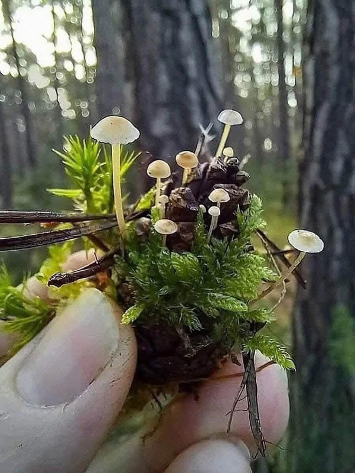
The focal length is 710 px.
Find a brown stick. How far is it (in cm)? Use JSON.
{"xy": [84, 270], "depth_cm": 14.6}
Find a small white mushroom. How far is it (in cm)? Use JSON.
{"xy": [116, 139], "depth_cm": 13.6}
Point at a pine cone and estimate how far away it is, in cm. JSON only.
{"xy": [174, 355], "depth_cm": 15.0}
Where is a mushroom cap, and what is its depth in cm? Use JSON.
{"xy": [114, 130], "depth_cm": 13.7}
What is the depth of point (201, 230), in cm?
14.2
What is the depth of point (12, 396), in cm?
14.7
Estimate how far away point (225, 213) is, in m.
0.14
